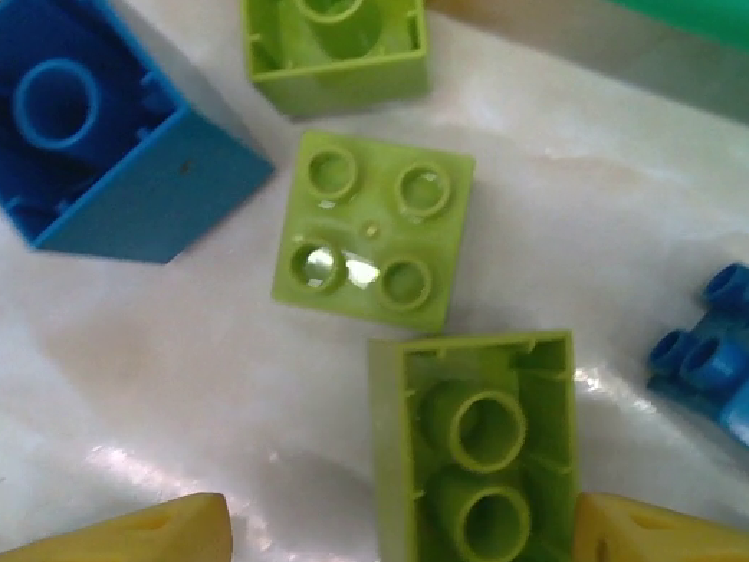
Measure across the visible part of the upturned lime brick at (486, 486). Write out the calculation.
Actual size: about 3.5 cm
Edges: (376, 493), (577, 482)
Size in pixels = sqrt((577 - 376)^2 + (493 - 482)^2) = 201 px
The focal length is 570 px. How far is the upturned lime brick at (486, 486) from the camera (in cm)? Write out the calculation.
Depth = focal length * actual size / size in pixels = 570 * 3.5 / 201 = 9.9 cm
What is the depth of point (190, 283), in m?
0.123
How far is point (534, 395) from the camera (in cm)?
10.1
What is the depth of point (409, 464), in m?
0.086
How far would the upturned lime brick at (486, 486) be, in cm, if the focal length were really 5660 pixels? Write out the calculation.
Depth = focal length * actual size / size in pixels = 5660 * 3.5 / 201 = 98.6 cm
